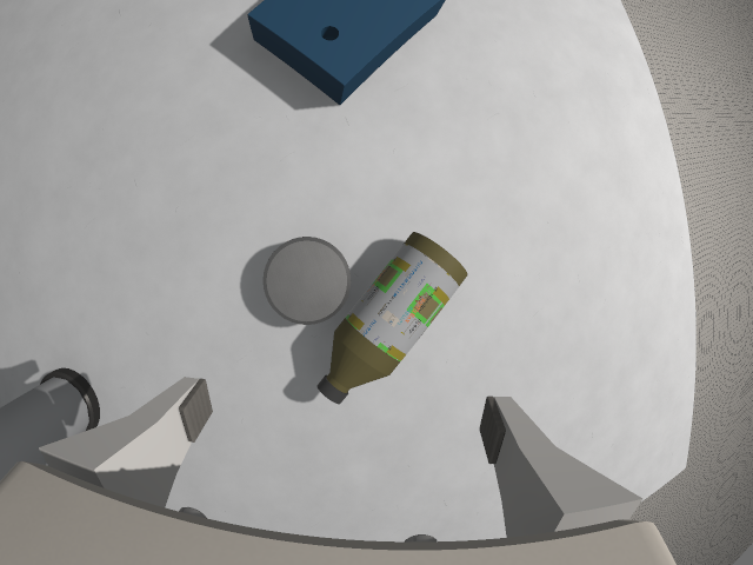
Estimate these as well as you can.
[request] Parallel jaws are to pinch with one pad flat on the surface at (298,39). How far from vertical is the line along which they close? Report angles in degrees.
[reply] approx. 1°
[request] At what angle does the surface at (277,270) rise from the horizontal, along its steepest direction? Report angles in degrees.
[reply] approx. 0°
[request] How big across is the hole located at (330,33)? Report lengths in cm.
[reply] approx. 2 centimetres
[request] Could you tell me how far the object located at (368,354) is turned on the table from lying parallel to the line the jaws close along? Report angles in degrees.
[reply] approx. 54°
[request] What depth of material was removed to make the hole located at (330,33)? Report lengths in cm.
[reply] approx. 2 centimetres
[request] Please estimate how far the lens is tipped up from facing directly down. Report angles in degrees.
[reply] approx. 11°
